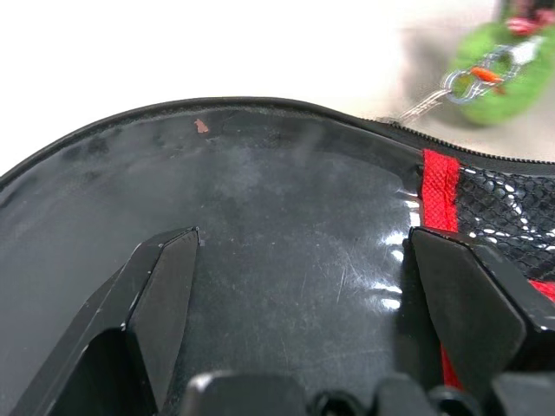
### What's the range from the camera to the spot at pixel column 502, row 100?
13.4 centimetres

### Can you tell how far the spot at pixel column 274, row 119 is from the camera?
13.1 centimetres

### camera to the spot at pixel column 218, row 242 distance pls
10.9 centimetres

